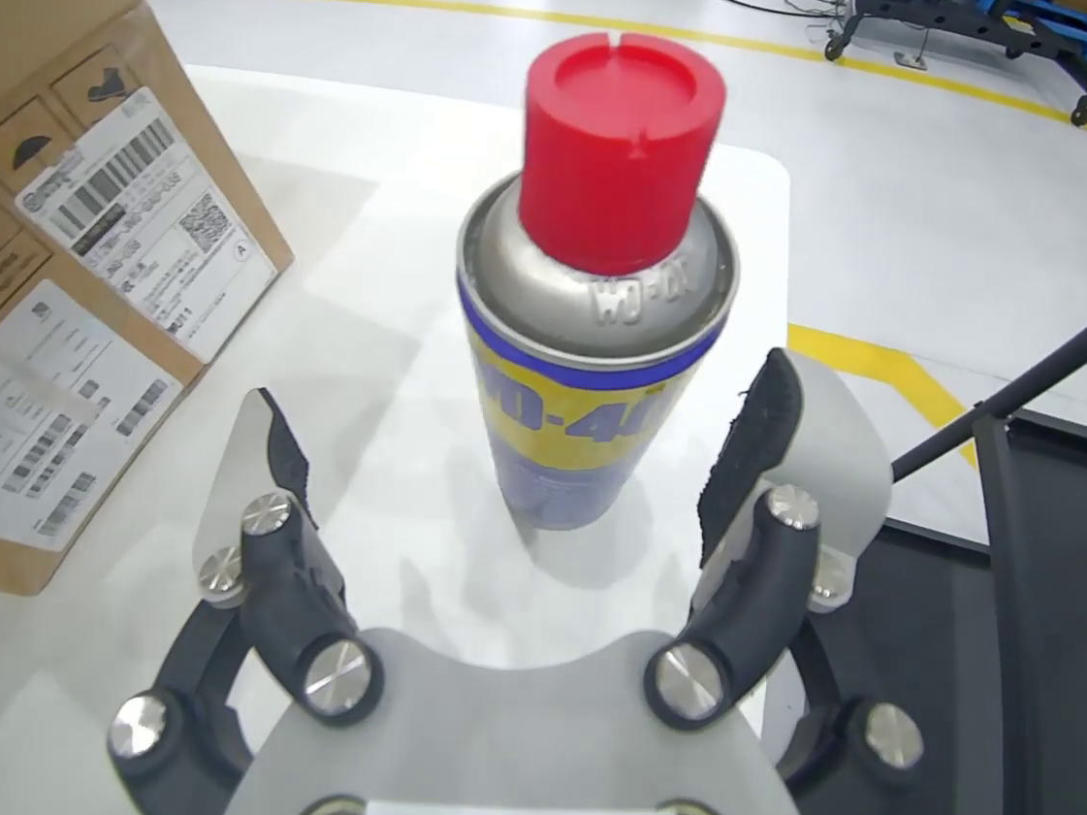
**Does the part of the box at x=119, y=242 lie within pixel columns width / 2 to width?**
no

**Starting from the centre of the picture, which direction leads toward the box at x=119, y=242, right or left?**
left

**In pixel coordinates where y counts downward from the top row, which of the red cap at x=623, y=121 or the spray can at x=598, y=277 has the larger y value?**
the spray can

